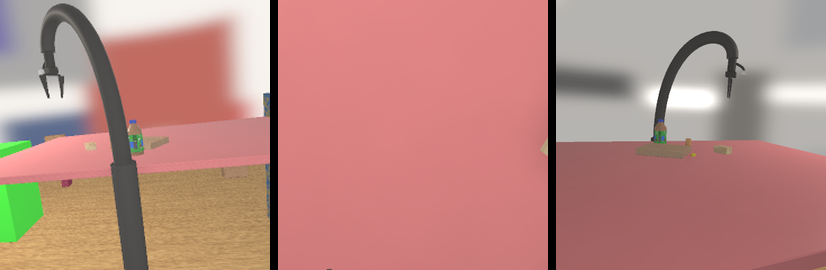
**Guess how far the spot at (403, 117) is from the lens.**
Around 404 mm.

**For this image, is the spot at (303, 44) less than 590 mm away from the camera? Return a boolean.**
True

**Estimate depth: the spot at (484, 20).**
Around 382 mm.

**How far does the camera sit from the spot at (522, 53)?**
Around 386 mm.

**From the camera, how far is the spot at (294, 59)?**
Around 398 mm.

**Could you tell me how far apart the spot at (303, 44) and the spot at (484, 20) really are?**
Around 189 mm.

**In this picture, how far from the camera is the spot at (462, 228)?**
Around 423 mm.

